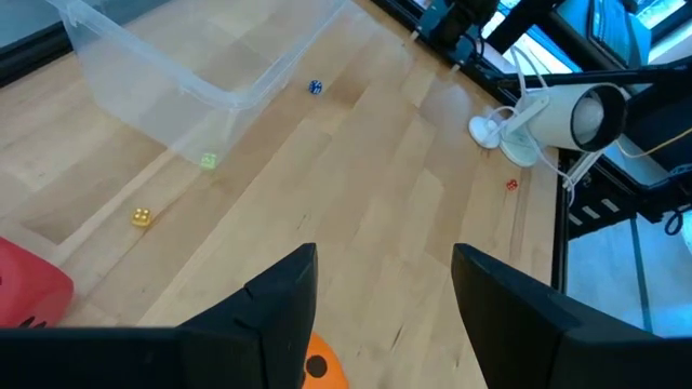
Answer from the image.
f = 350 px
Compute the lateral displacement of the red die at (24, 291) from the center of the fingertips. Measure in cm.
21.8 cm to the left

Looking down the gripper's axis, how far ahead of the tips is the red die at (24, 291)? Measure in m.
0.091 m

